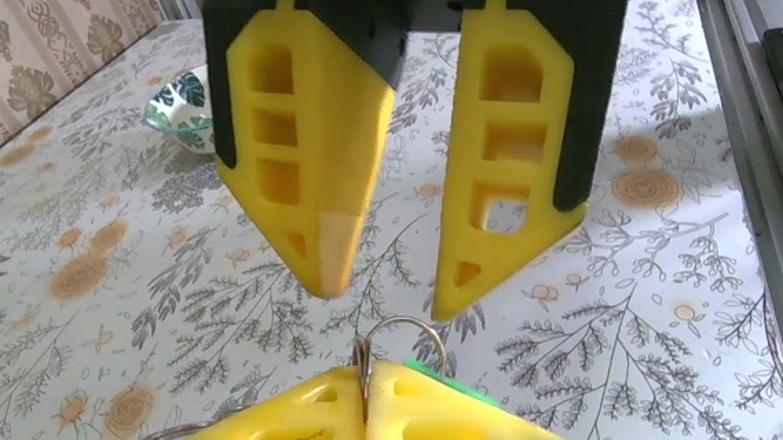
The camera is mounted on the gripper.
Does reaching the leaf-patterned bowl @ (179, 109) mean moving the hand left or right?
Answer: left
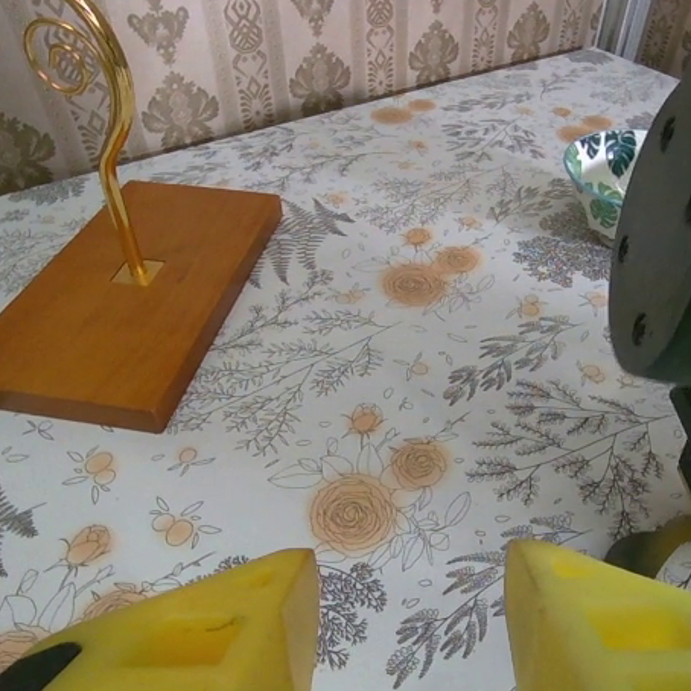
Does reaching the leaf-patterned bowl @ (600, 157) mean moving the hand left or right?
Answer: right
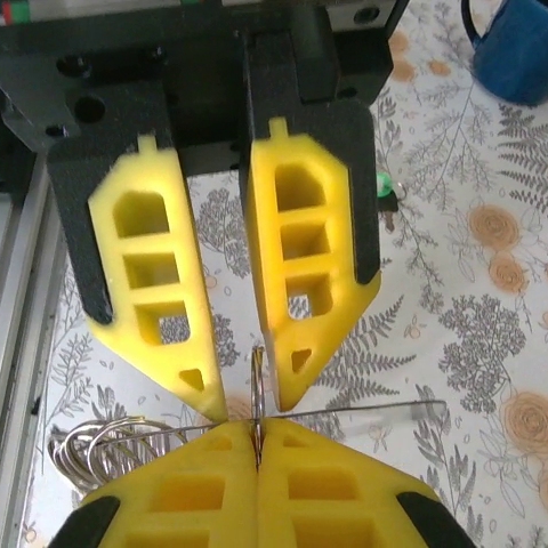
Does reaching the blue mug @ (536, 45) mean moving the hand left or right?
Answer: right
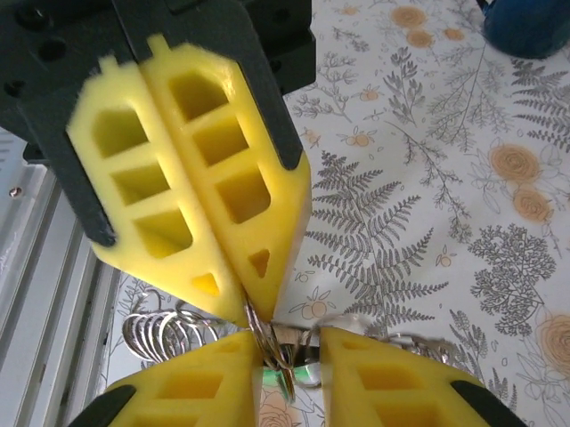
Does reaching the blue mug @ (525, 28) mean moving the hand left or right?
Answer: right
